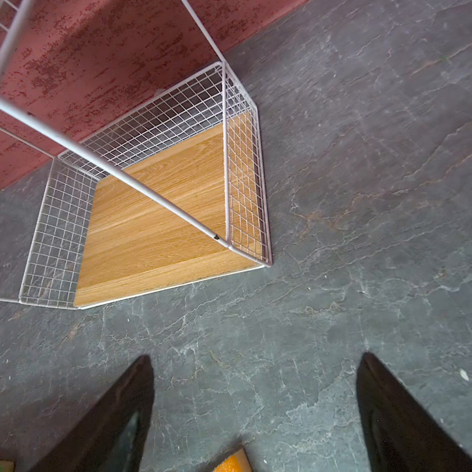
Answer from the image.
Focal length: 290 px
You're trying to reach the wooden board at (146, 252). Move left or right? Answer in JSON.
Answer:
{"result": "left"}
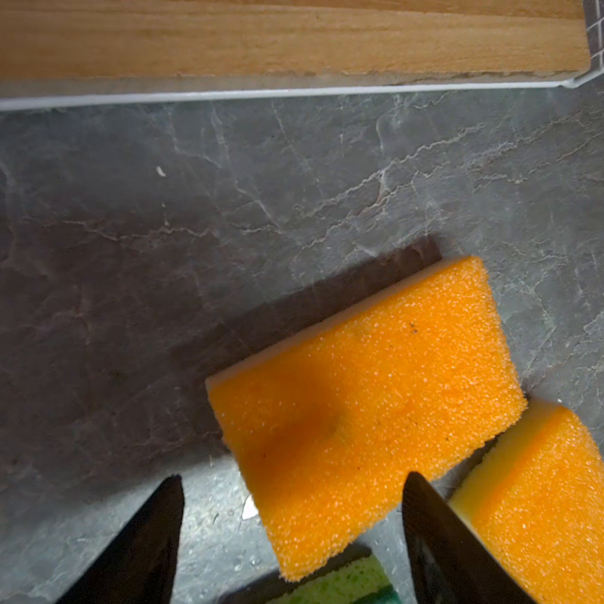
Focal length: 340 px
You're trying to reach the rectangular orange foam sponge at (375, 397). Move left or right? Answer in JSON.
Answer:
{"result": "right"}
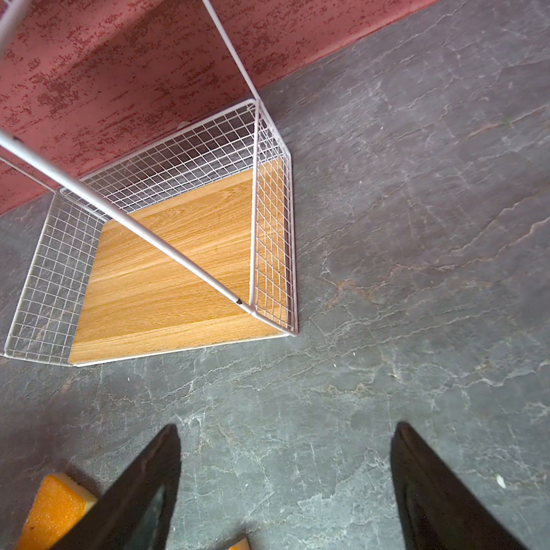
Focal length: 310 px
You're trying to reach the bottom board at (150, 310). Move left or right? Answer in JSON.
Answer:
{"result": "left"}
